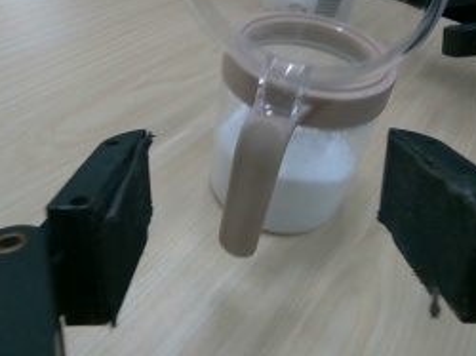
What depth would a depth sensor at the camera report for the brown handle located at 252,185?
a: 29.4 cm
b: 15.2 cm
b
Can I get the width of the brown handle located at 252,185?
1.6 cm
